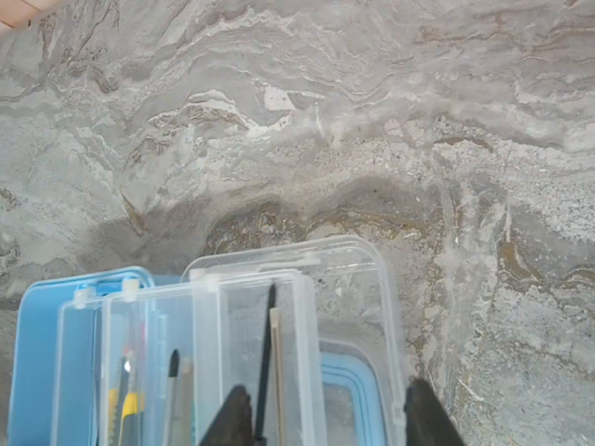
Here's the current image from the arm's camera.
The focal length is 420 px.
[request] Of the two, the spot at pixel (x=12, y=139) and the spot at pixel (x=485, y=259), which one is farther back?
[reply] The spot at pixel (x=12, y=139)
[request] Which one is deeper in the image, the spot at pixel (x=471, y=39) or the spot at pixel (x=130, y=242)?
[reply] The spot at pixel (x=130, y=242)
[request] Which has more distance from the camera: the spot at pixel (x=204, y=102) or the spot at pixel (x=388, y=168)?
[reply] The spot at pixel (x=204, y=102)
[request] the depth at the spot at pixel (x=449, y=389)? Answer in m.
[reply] Approximately 0.280 metres
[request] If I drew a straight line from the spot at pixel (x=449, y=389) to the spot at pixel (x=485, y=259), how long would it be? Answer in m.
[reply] Approximately 0.081 metres
